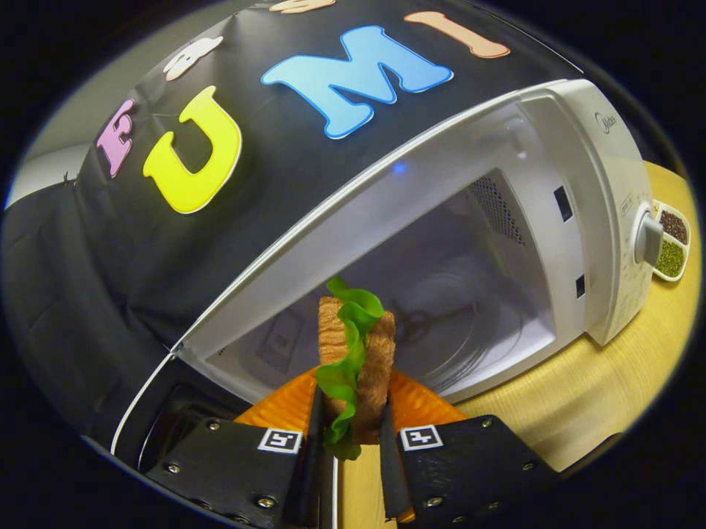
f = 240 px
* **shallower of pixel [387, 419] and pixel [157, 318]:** Pixel [387, 419].
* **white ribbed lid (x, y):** Not found.
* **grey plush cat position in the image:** No grey plush cat visible.
